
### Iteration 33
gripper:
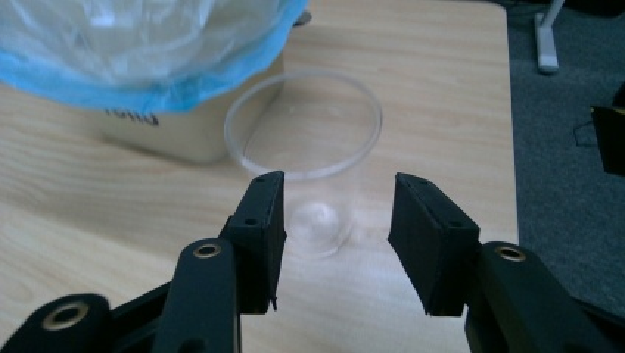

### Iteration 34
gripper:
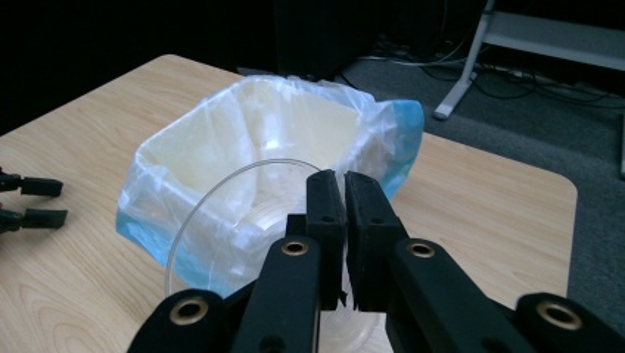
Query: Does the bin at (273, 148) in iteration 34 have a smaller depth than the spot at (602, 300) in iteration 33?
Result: Yes
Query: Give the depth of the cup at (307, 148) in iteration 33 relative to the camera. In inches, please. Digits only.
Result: 10.2
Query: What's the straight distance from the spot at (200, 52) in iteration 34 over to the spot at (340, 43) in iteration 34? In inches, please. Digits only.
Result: 33.2
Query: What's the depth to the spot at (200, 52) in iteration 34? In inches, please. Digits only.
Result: 49.0
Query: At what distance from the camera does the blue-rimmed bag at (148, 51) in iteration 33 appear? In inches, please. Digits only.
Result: 6.0
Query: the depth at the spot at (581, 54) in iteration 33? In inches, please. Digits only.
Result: 55.0
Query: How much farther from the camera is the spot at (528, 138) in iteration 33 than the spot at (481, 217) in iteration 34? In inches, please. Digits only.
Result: 29.3
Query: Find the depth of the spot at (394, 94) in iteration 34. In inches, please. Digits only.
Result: 69.4
